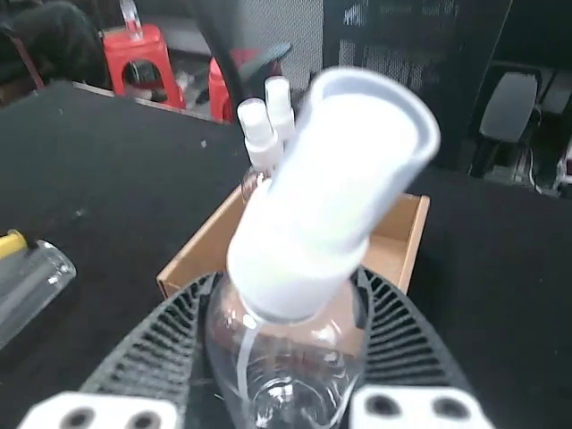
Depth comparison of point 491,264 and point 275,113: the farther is point 491,264.
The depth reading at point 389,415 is 0.073 m.
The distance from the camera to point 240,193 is 0.331 m.
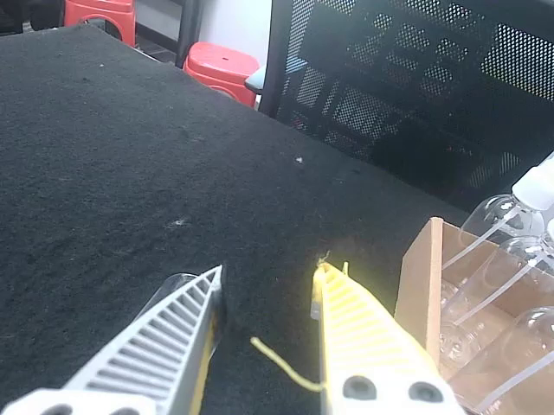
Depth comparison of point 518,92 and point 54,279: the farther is point 518,92.
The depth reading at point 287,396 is 0.205 m.
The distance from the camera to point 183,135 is 0.350 m.
